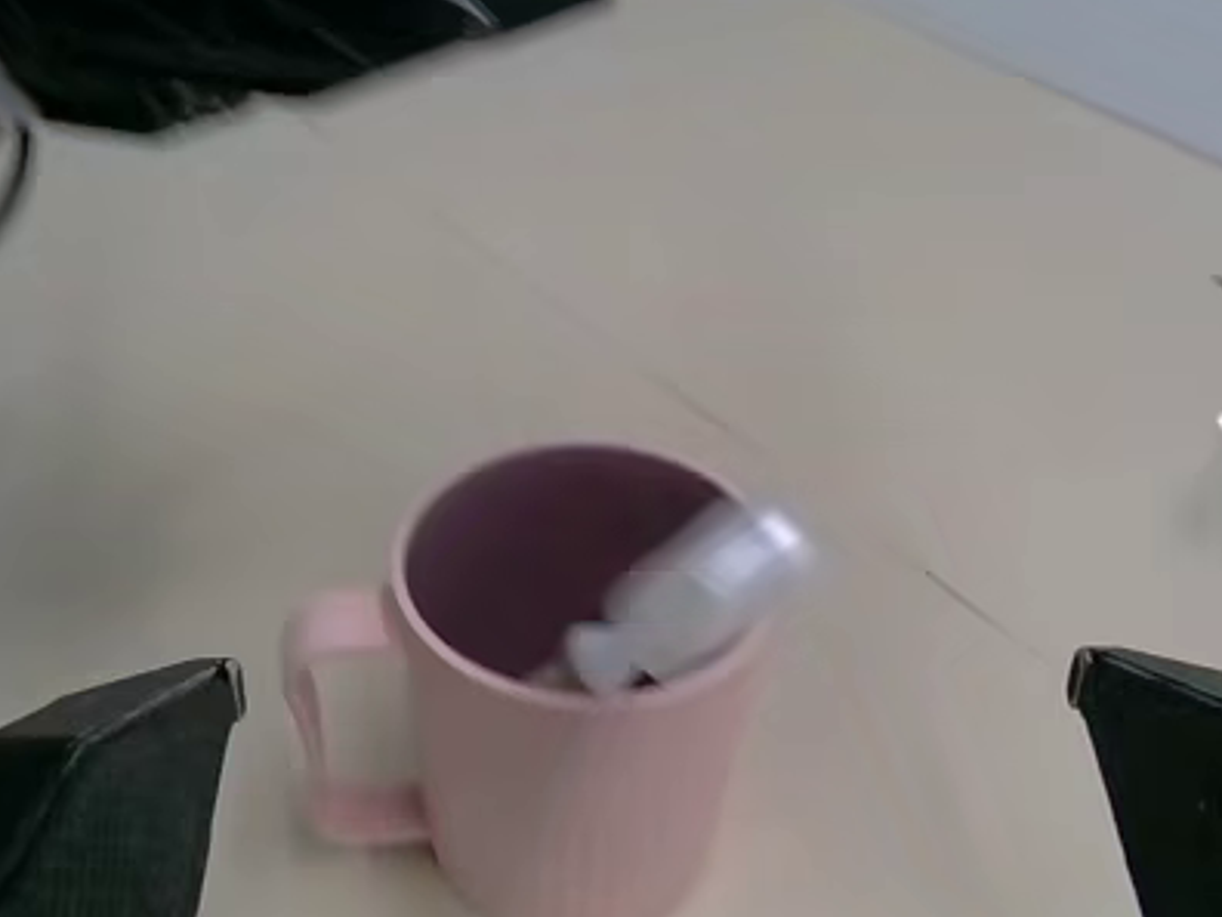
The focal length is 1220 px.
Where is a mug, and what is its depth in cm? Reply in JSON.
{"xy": [563, 807], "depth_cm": 24.8}
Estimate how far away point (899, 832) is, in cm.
32.6
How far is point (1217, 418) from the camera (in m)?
0.48
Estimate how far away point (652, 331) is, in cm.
50.6
